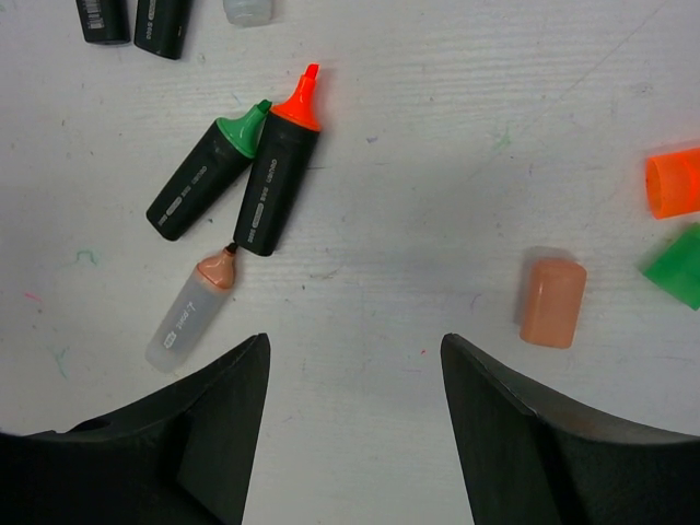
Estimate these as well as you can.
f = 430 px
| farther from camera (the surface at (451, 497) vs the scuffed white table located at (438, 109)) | The surface at (451, 497). |
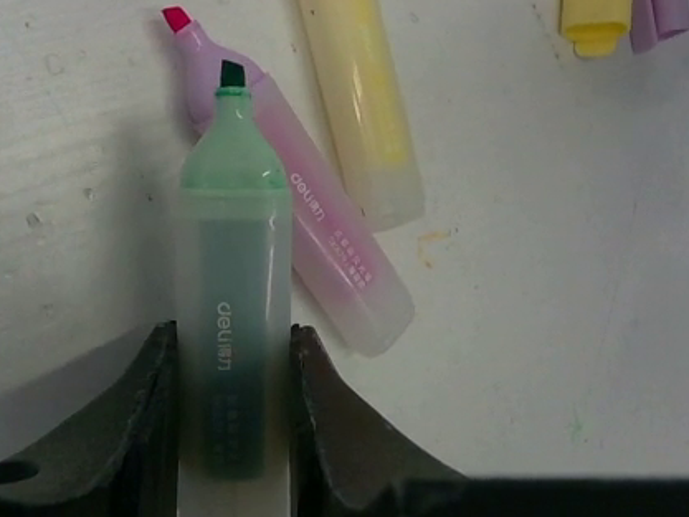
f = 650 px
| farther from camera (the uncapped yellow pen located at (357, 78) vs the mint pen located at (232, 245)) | The uncapped yellow pen. |
